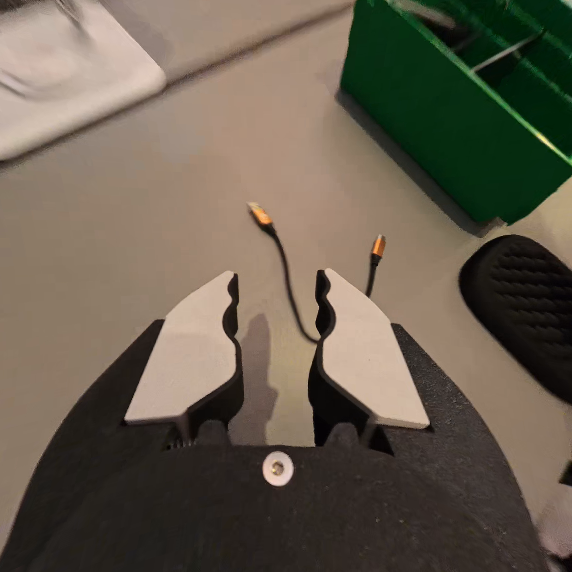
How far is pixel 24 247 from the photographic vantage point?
23.4 cm

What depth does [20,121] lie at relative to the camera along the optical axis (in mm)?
266

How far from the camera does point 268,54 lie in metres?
0.356

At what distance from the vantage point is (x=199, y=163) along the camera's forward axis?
289mm

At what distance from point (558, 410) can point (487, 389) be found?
0.076 m

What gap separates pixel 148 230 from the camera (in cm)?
25.7

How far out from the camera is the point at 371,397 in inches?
2.64

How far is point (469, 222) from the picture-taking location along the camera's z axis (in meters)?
0.320

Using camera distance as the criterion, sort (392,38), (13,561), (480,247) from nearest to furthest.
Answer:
(13,561), (392,38), (480,247)

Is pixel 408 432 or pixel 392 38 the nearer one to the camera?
pixel 408 432

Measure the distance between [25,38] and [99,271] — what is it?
304mm

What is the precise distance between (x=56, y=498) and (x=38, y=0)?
557mm

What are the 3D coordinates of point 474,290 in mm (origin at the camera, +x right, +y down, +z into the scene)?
(200, 6, 276)

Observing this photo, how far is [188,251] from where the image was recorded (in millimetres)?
257

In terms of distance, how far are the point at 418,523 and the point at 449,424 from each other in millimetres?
26

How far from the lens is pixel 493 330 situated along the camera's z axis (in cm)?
27.3

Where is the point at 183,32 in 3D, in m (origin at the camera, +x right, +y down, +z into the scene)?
(-0.138, -0.339, 0.345)

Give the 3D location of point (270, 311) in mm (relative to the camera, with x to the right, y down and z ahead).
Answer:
(-16, 26, 251)

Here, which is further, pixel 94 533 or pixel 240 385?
pixel 240 385

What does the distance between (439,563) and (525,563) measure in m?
0.017

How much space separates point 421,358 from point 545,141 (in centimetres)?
27.3

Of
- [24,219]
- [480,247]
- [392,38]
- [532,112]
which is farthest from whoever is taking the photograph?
[532,112]

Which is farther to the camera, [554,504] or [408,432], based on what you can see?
[554,504]
